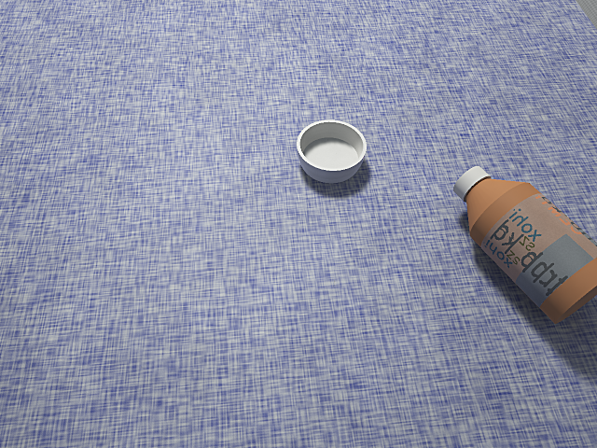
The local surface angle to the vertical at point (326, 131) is 10°.
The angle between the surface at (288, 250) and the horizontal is 0°.
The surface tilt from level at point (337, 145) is 0°.
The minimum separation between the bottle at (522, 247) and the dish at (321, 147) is 0.085 m.
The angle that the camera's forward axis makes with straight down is 35°.
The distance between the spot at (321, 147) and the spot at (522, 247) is 0.209 m.
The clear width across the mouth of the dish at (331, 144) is 0.059 m.
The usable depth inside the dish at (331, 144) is 0.018 m.
